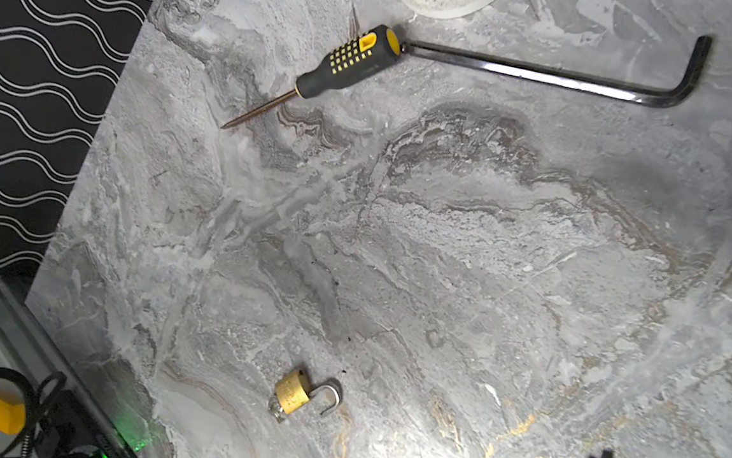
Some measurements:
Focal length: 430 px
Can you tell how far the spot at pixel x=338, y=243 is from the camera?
343 millimeters
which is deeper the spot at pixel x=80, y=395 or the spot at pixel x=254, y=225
The spot at pixel x=80, y=395
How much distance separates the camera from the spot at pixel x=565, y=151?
266 millimeters
